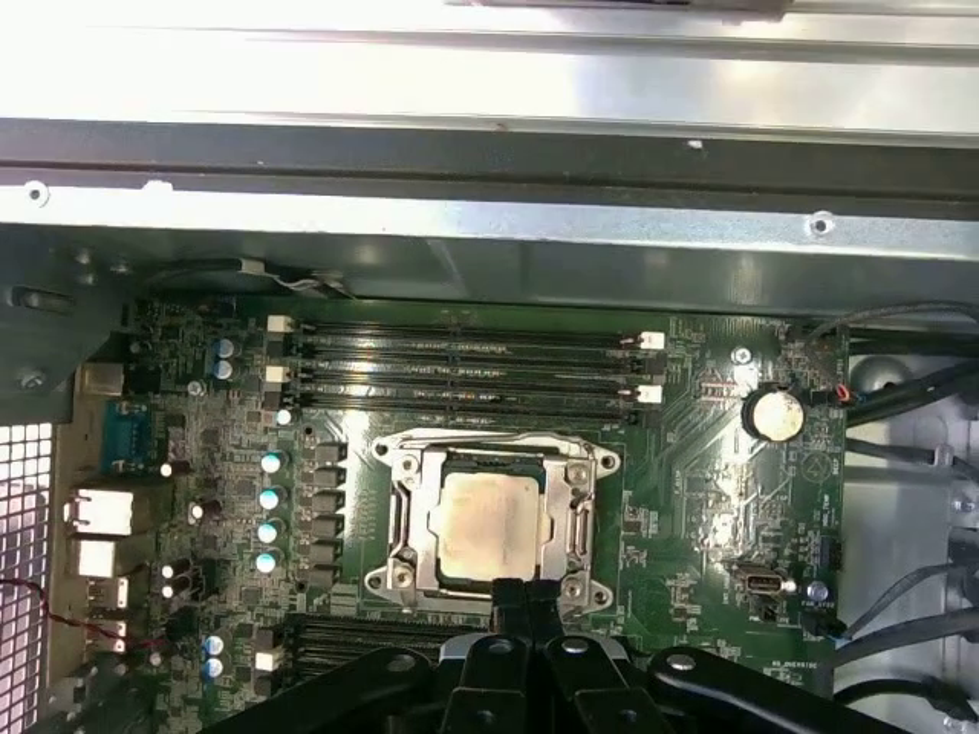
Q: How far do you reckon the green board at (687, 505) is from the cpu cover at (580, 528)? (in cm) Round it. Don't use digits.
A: five centimetres
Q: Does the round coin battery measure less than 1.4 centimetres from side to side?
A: no
